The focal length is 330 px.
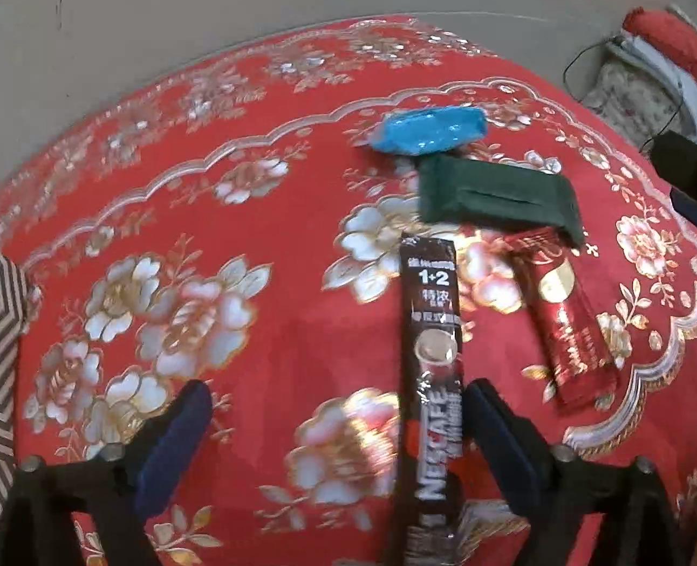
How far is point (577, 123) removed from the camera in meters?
0.22

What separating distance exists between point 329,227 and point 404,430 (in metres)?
0.10

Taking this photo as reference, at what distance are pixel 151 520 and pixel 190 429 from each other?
0.06m

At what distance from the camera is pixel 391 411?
0.12 meters

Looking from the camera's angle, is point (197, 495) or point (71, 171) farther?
point (71, 171)

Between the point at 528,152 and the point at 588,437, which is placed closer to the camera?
the point at 588,437

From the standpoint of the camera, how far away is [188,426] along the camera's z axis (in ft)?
0.30

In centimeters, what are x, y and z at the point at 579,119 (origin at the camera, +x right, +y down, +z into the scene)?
(21.1, -14.9, 22.0)

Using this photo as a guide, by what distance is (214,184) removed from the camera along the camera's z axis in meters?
0.20

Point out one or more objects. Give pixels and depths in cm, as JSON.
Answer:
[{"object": "blue packet", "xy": [430, 131], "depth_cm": 17.2}, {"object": "dark green pouch", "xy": [498, 200], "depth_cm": 15.7}, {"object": "dark red sachet", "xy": [565, 318], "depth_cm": 11.8}]

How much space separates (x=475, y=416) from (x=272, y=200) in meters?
0.15

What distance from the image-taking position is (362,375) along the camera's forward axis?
125 millimetres

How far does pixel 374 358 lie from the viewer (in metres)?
0.13

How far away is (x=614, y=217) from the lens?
15.7cm

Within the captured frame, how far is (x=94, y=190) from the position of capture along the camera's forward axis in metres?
0.22

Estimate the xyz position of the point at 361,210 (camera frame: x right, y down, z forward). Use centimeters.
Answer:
(0.7, -3.8, 17.2)

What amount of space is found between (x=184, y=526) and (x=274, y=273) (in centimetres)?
12.2
